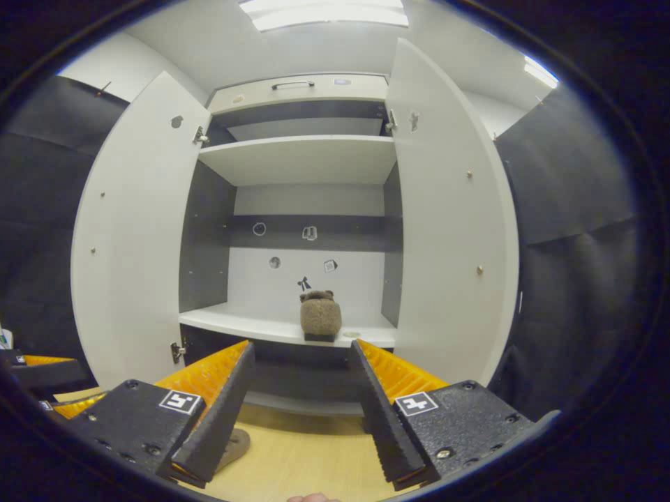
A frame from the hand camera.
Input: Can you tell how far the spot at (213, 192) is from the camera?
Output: 0.532 m
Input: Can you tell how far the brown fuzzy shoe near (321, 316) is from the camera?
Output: 0.333 m
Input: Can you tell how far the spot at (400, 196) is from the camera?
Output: 0.469 m
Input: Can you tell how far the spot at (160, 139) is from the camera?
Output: 0.281 m
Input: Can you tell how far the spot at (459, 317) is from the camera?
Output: 0.187 m
